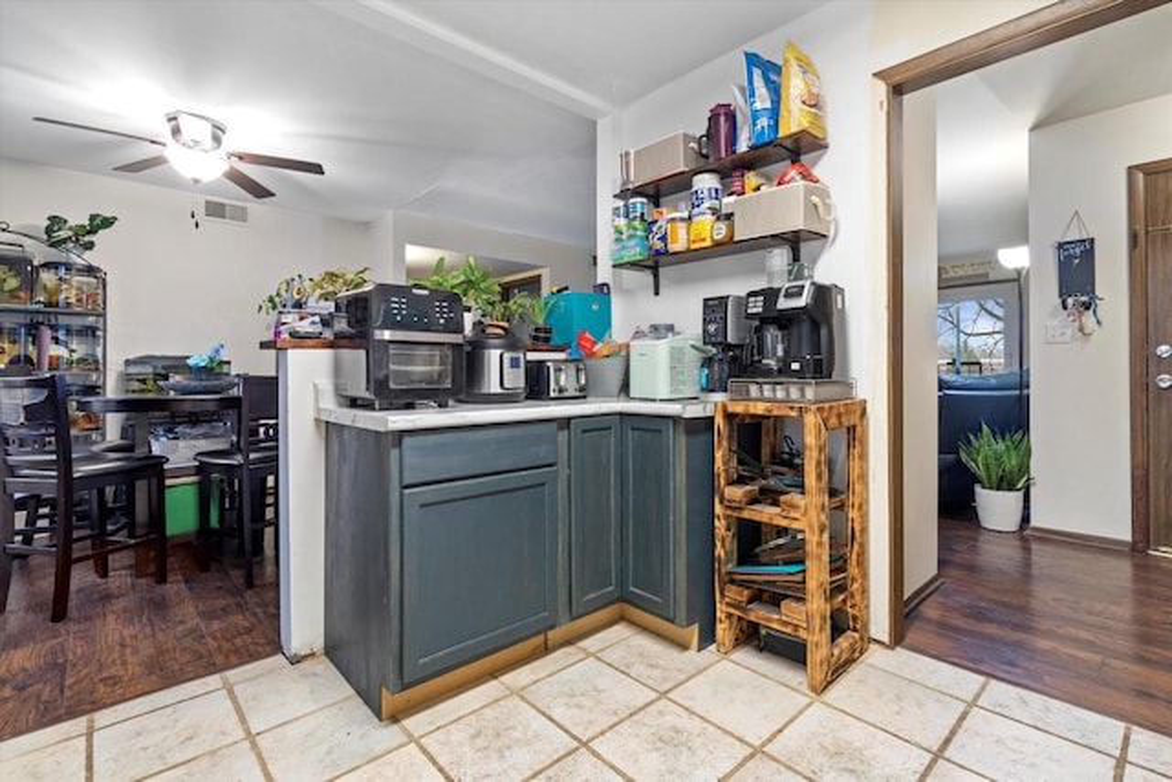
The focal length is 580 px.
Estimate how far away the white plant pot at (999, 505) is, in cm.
353.1
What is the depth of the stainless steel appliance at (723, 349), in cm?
224.8
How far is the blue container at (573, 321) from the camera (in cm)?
285.0
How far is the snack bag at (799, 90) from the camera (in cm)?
209.8
